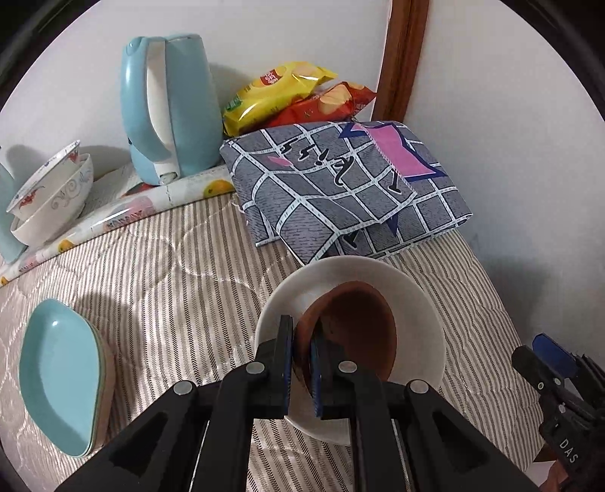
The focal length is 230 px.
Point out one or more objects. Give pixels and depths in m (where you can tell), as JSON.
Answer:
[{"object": "blue plates", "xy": [61, 374]}, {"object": "patterned bowls", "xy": [52, 197]}, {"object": "kettle", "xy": [166, 106], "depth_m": 0.184}]

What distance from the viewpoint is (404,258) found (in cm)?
23.5

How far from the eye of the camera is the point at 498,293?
1.024ft

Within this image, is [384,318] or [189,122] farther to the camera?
[189,122]

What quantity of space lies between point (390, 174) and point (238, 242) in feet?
0.616

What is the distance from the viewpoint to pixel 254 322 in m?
0.188

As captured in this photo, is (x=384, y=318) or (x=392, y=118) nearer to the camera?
(x=384, y=318)

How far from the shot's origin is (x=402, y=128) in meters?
0.280

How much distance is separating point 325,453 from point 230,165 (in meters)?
0.274

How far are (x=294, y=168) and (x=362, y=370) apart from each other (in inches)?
7.96

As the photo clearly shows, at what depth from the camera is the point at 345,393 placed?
0.067 m

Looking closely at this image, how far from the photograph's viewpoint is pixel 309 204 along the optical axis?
176 millimetres

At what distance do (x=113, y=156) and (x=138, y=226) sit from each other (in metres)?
0.231

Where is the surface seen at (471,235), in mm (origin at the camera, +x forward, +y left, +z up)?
(353, -331, 53)

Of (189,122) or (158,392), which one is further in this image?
(189,122)

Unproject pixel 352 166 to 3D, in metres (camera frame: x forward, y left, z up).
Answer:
(0.242, -0.061, 0.109)

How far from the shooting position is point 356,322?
13.2 centimetres

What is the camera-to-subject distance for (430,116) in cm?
34.4
